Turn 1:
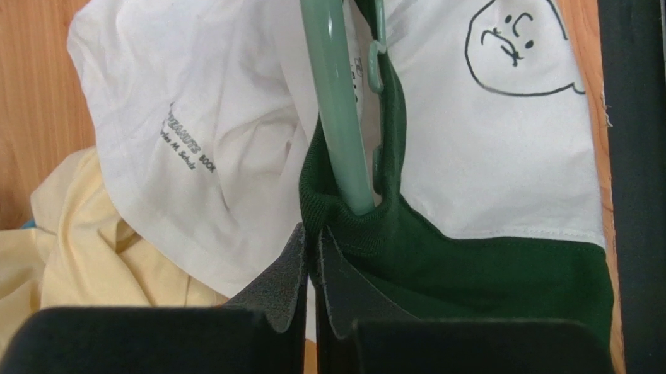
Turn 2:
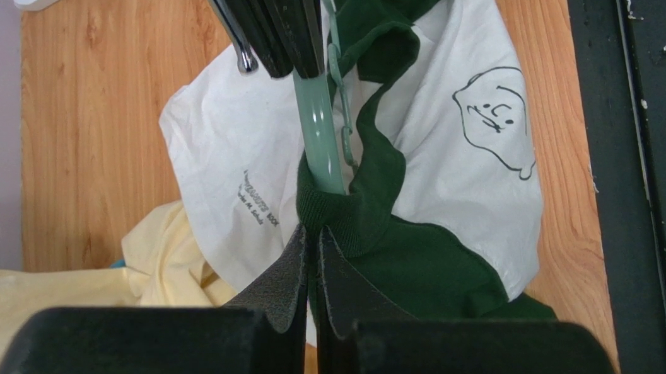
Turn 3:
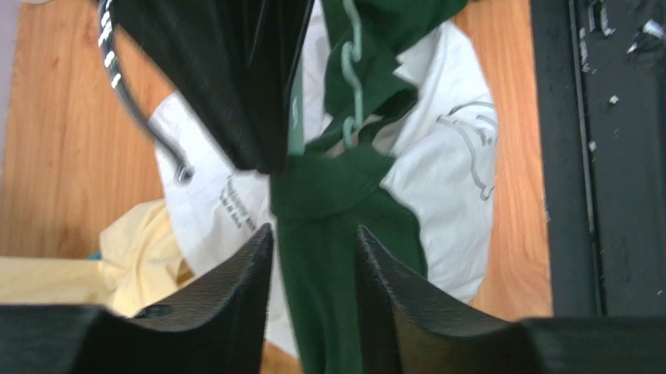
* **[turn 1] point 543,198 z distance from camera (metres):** 0.235
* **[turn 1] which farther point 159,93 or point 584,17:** point 159,93
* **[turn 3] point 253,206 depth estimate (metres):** 0.417
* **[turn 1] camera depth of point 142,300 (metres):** 0.305
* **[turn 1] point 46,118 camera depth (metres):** 0.401
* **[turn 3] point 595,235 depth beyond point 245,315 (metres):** 0.270
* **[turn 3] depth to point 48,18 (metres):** 0.589
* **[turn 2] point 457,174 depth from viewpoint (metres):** 0.269
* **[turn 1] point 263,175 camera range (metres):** 0.316
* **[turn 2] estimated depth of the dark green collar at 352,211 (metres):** 0.150
